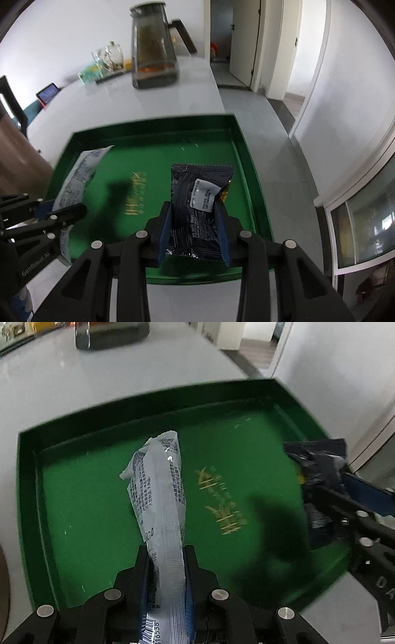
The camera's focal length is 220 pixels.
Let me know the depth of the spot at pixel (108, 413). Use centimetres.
18.3 cm
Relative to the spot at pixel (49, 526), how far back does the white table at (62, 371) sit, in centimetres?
10.8 cm
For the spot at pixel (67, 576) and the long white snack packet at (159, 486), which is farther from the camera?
the spot at pixel (67, 576)
